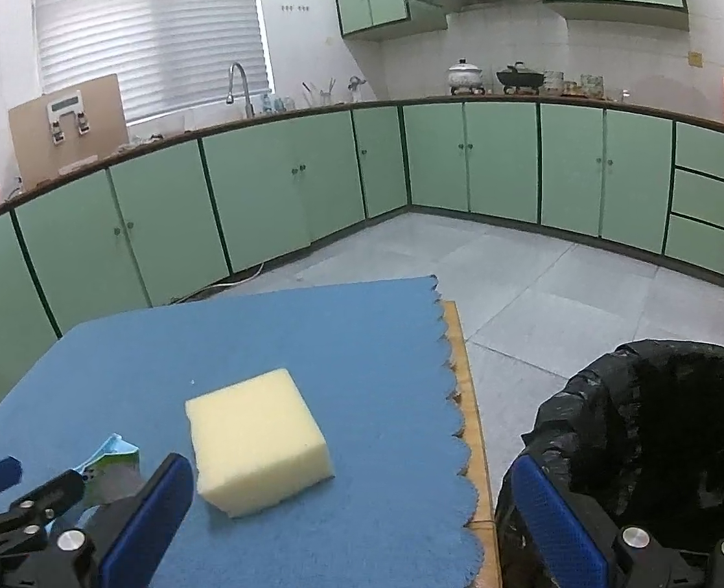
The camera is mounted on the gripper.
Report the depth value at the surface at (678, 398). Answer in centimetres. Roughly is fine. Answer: About 26 cm.
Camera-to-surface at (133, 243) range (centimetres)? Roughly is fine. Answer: Close to 149 cm.
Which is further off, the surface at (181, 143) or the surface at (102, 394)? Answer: the surface at (181, 143)
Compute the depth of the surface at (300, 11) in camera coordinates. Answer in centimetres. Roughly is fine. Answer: Looks like 227 cm.
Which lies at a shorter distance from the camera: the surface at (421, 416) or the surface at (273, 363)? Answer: the surface at (421, 416)
